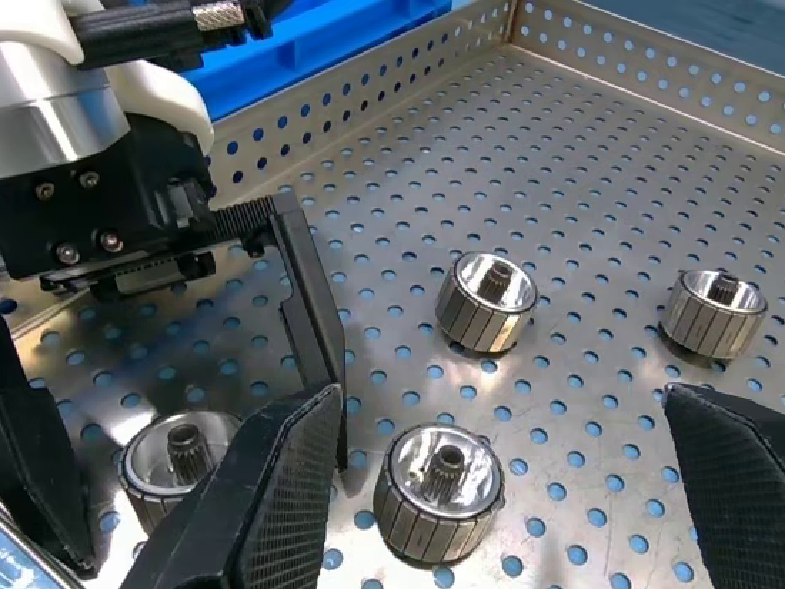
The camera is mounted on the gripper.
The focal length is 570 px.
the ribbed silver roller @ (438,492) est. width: 1.5 inches
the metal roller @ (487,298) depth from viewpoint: 8.5 inches
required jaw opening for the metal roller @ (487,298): 1.4 inches
